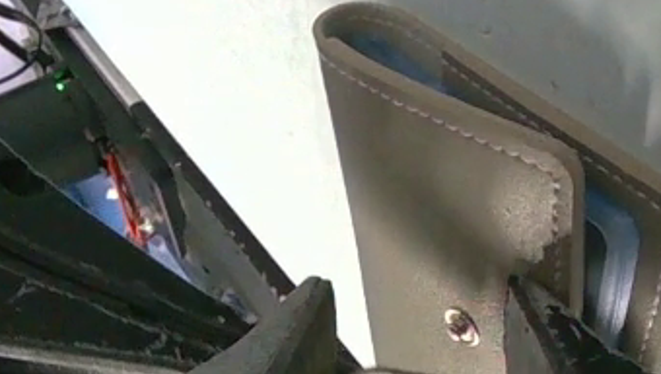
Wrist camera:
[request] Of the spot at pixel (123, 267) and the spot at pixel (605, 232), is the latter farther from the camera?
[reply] No.
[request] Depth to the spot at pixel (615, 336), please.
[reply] About 137 mm.
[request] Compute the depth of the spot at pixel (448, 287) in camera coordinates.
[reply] About 161 mm.
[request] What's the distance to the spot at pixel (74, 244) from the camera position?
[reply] About 155 mm.
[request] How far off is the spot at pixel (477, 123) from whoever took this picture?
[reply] About 133 mm.
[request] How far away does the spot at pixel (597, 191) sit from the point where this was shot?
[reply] About 128 mm.
